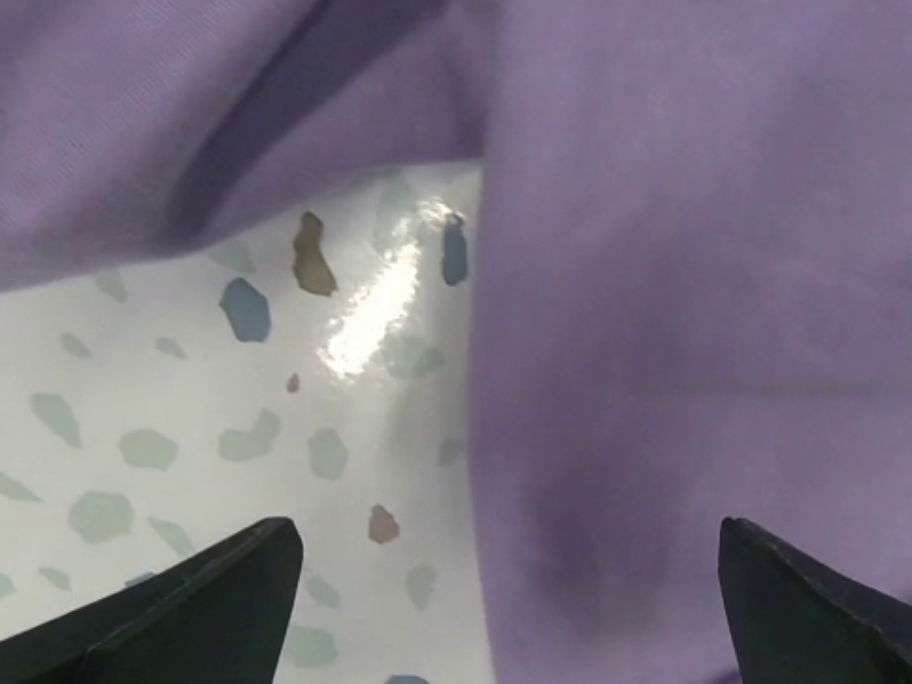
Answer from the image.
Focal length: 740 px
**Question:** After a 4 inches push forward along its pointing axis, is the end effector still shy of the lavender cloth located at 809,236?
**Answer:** no

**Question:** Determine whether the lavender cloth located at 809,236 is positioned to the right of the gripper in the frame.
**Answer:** yes

